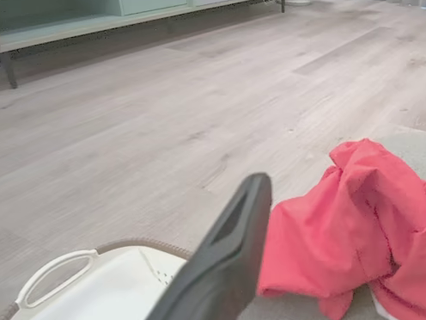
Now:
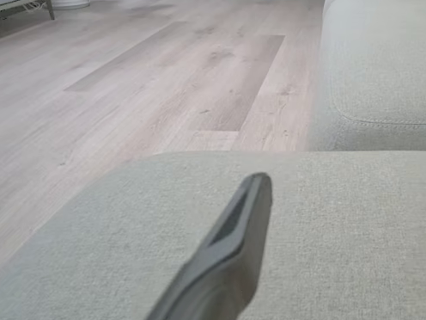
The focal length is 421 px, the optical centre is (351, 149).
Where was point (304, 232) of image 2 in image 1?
out of view
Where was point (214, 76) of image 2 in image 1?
[413, 80]
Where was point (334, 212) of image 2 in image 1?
out of view
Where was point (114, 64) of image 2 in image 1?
[330, 56]
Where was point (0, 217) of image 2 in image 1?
[246, 159]
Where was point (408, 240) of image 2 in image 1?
out of view
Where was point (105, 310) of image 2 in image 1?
out of view
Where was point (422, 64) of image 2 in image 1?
out of view
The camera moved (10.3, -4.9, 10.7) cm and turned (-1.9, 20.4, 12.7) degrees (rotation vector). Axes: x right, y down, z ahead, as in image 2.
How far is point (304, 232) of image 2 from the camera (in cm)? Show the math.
In image 1: out of view, so can't triangulate
Depth ≈ 32.2 cm
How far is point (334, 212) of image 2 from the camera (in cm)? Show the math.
In image 1: out of view, so can't triangulate
Depth ≈ 34.5 cm
